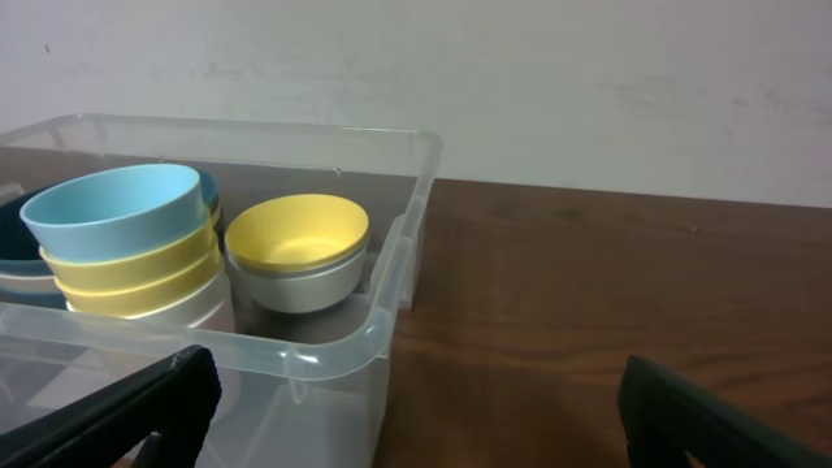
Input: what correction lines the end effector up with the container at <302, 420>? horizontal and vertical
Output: Left: 5.2 cm, down: 9.1 cm
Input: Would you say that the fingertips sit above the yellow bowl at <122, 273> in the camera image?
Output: No
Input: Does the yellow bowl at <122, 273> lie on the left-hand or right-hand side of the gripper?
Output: Left
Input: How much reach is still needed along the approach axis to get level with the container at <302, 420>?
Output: 7.0 cm
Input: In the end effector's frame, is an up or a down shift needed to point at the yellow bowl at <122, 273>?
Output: Down
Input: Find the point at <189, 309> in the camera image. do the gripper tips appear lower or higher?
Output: Lower
